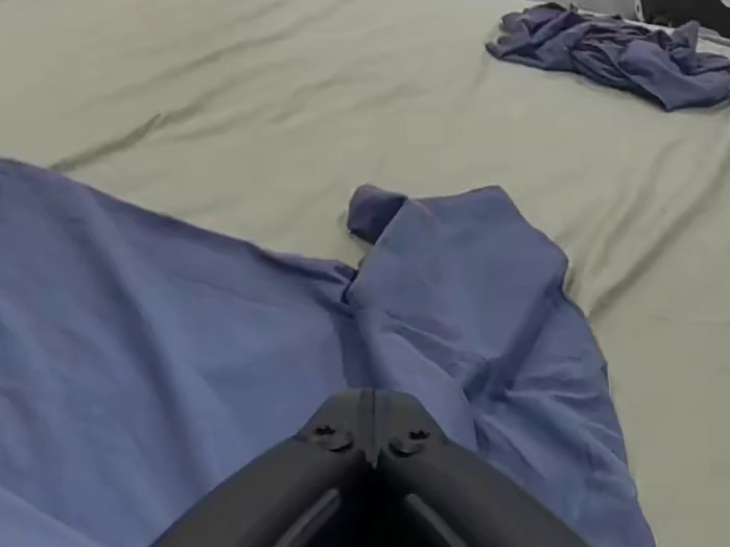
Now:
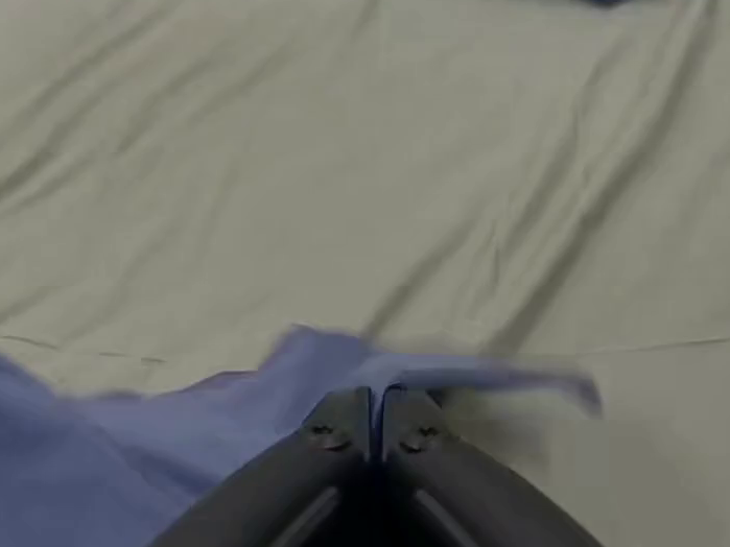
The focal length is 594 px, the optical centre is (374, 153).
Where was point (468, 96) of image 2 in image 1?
[568, 146]
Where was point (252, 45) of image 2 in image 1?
[385, 73]
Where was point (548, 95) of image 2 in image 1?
[628, 158]
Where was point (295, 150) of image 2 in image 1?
[436, 152]
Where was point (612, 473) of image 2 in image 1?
[698, 393]
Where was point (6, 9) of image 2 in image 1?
out of view
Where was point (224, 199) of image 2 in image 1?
[380, 172]
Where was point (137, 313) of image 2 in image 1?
[310, 235]
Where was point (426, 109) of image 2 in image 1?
[538, 147]
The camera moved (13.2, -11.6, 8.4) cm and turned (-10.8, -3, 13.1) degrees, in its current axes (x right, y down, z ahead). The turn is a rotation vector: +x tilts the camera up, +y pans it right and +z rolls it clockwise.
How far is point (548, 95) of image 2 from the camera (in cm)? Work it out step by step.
In image 1: (628, 158)
Lens distortion: too large to triangulate
Depth by eye ≈ 45.8 cm
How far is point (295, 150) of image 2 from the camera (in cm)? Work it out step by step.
In image 1: (436, 152)
Lens distortion: small
Without the rotation = (436, 152) rotated by (10.8, 3, -13.1) degrees = (454, 21)
Parallax in x = 454 − 295 = 159 px
Pixels from centre = 454 − 374 = 80 px
Depth = (focal length × move right − pixels from centre × move ahead) ÷ parallax = (594 × 13.2 − 80 × 8.4) ÷ 159 = (7840.8 − 672) ÷ 159 = 7168.8 ÷ 159 = 45.1 cm
